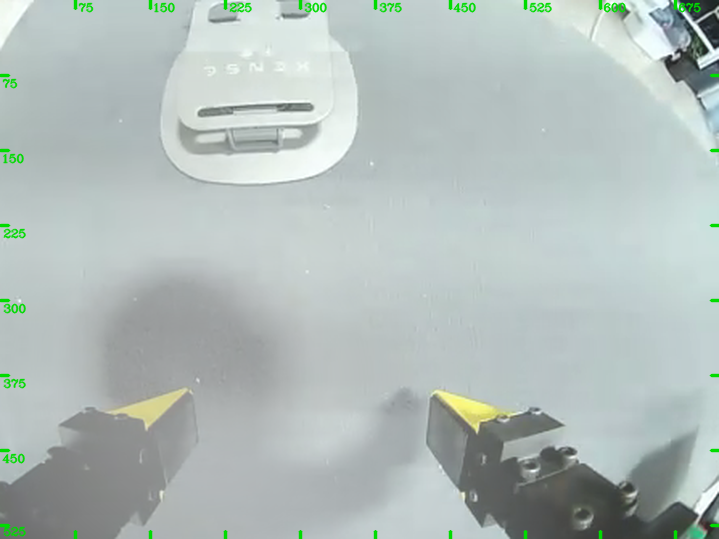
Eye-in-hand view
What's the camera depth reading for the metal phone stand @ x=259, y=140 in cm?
11.6 cm
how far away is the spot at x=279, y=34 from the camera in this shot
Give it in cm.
11.0 cm
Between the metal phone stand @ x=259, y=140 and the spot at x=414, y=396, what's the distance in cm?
11.7 cm
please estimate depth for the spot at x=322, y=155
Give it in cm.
12.8 cm
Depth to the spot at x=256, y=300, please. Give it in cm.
12.1 cm
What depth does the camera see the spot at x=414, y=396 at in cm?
13.1 cm
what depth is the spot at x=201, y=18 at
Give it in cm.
10.4 cm
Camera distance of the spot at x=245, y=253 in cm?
12.1 cm
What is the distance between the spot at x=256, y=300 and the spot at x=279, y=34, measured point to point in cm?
10.7 cm
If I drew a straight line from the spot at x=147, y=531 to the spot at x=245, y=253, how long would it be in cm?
14.5 cm
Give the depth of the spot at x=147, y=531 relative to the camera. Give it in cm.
10.1 cm
